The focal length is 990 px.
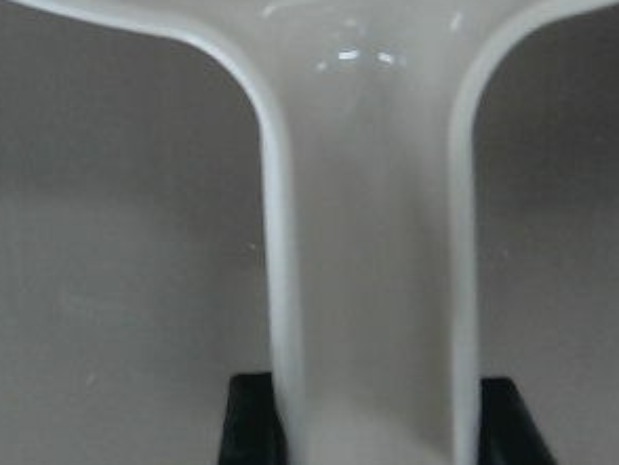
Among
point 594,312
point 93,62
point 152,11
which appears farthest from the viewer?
point 594,312

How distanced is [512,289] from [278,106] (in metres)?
0.10

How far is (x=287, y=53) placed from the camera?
14.7 centimetres

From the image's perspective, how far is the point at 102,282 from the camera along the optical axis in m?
0.22

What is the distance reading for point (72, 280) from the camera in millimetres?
224

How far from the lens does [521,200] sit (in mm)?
217

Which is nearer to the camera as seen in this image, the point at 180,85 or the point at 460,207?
the point at 460,207

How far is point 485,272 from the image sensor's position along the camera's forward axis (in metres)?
0.22

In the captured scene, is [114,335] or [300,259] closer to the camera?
[300,259]

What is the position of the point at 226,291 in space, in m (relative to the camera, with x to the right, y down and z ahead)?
(-0.019, 0.013, 0.225)

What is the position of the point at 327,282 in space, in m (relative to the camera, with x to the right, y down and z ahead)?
(0.003, 0.008, 0.151)

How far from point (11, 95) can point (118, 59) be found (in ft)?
0.08

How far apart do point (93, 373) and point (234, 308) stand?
37mm

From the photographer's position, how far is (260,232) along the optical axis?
21.8 centimetres

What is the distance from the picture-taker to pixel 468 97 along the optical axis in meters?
0.14

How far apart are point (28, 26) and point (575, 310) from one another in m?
0.14

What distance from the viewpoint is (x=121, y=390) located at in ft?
0.77

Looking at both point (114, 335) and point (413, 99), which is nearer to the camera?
point (413, 99)

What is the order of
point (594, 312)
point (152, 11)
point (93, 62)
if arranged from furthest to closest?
point (594, 312) → point (93, 62) → point (152, 11)

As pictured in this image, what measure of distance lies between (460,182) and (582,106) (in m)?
0.08

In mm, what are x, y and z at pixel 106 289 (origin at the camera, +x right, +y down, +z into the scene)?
(-46, 13, 224)

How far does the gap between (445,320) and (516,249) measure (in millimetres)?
79

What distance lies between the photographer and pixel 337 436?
0.506 ft
